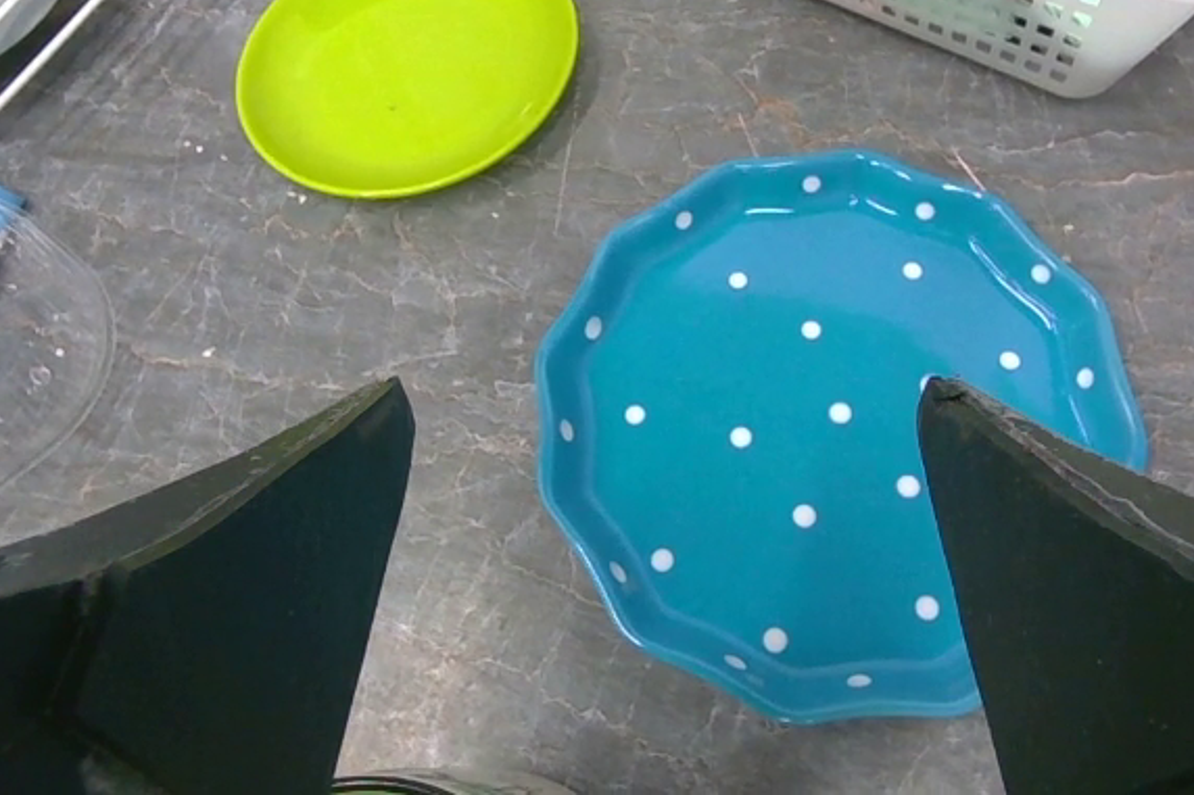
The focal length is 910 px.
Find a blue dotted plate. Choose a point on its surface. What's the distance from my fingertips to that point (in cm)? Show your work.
Where the fingertips would meet: at (662, 398), depth ≈ 15.0 cm
Blue dotted plate: at (813, 316), depth ≈ 32.7 cm
Ahead = object depth − fingertip depth = 32.7 − 15.0 = 17.7 cm
Right of the fingertips ≈ 5.3 cm
Down from the fingertips ≈ -1.0 cm
Total distance = √(ahead² + right² + down²) = √(17.7² + 5.3² + (-1.0)²) = 18.5 cm
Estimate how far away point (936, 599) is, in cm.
27.9
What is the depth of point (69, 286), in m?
0.370
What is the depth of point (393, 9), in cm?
41.8
